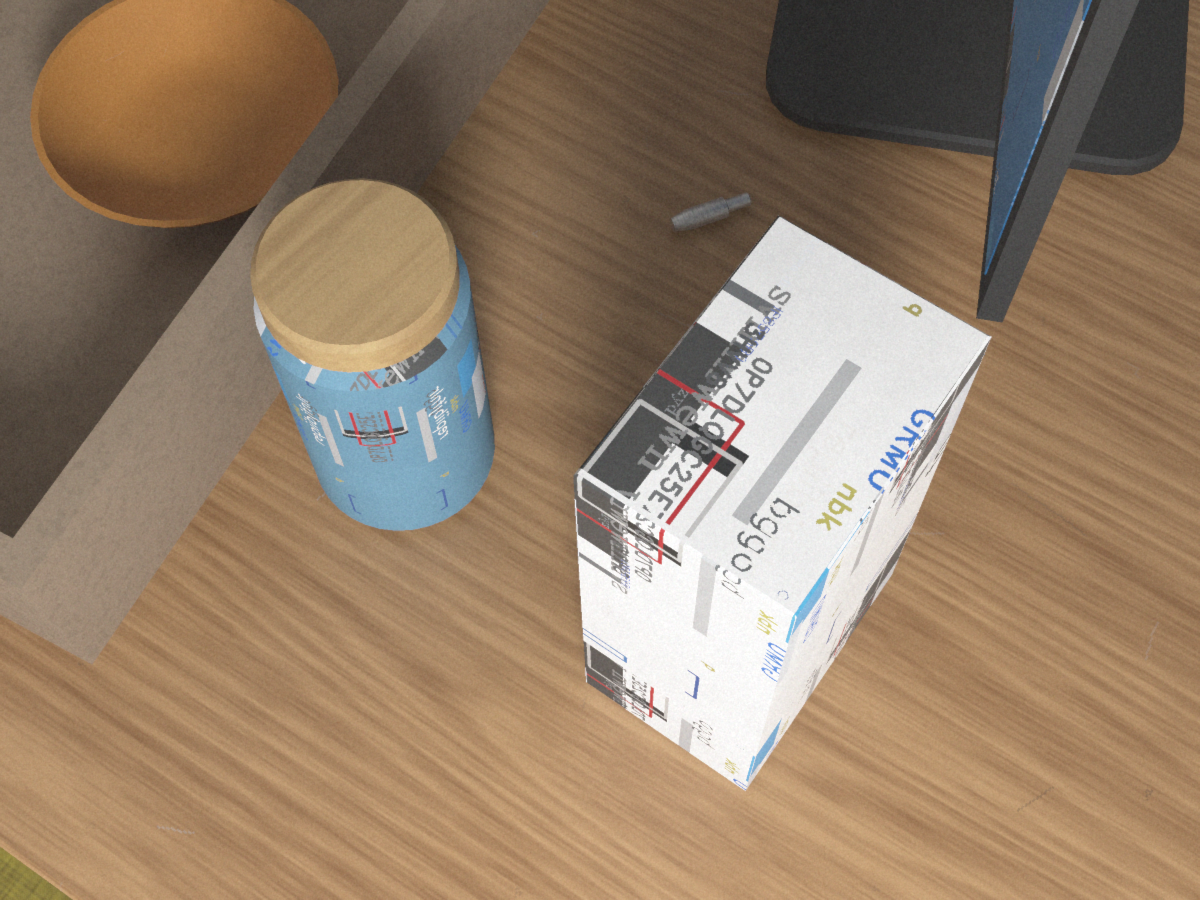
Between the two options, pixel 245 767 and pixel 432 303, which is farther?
pixel 245 767

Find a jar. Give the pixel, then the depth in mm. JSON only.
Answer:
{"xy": [376, 350], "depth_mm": 473}

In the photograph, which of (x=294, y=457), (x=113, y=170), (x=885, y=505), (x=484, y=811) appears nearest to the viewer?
(x=885, y=505)

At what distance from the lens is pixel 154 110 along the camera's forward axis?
666 millimetres

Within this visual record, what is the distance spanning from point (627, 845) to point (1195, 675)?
8.14 inches

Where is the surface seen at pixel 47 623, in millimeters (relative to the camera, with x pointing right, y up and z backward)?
(-184, -58, -539)

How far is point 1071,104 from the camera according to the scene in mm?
399

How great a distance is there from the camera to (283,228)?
489 millimetres

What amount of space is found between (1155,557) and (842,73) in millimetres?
233

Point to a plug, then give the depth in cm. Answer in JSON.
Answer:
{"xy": [708, 212], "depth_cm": 64.0}

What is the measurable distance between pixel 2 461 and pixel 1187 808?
1.441 feet

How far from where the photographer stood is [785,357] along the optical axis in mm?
422

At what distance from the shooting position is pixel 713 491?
0.406 m

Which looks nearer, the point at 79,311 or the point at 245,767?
the point at 245,767

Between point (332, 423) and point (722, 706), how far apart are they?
150 millimetres

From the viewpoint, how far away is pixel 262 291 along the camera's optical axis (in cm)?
47.9

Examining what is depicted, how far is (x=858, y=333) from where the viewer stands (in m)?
0.425

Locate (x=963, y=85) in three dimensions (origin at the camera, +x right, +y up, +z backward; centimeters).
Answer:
(14.9, 14.9, -66.3)

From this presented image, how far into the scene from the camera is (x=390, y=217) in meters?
0.490
